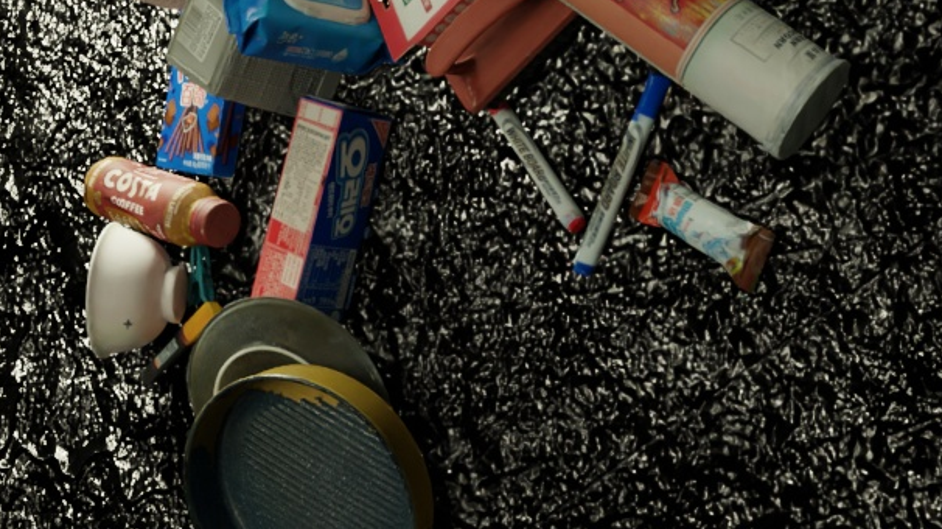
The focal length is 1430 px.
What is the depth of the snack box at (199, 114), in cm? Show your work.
Edge pixels: (175, 64), (159, 167)
True span ~ 9.2 cm
Apparent span = sqrt((175 - 159)**2 + (167 - 64)**2) = 104 px
Depth = focal length * true span / apparent span = 1430 * 9.2 / 104 = 126.5 cm
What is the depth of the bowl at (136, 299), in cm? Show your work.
Edge pixels: (113, 222), (113, 355)
True span ~ 11.6 cm
Apparent span = 355 - 222 = 133 px
Depth = focal length * true span / apparent span = 1430 * 11.6 / 133 = 124.7 cm
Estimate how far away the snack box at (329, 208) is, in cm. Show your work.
Edge pixels: (348, 107), (299, 300)
True span ~ 15.7 cm
Apparent span = sqrt((348 - 299)**2 + (300 - 107)**2) = 199 px
Depth = focal length * true span / apparent span = 1430 * 15.7 / 199 = 112.8 cm
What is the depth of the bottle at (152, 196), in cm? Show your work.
Edge pixels: (84, 180), (241, 228)
True span ~ 14.4 cm
Apparent span = sqrt((241 - 84)**2 + (228 - 180)**2) = 164 px
Depth = focal length * true span / apparent span = 1430 * 14.4 / 164 = 125.6 cm
